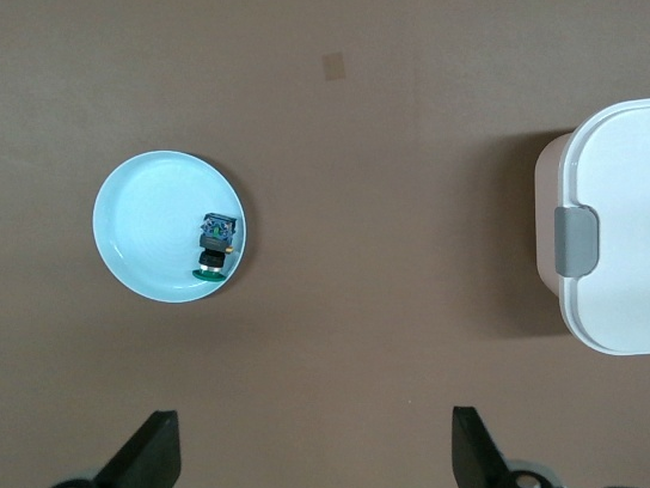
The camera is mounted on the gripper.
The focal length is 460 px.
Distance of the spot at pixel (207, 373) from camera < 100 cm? Yes.
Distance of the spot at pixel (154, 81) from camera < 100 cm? Yes.
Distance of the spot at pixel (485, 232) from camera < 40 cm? No.
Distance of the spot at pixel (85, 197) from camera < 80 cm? Yes.
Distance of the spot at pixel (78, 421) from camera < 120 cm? Yes.
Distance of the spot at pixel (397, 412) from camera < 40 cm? No.
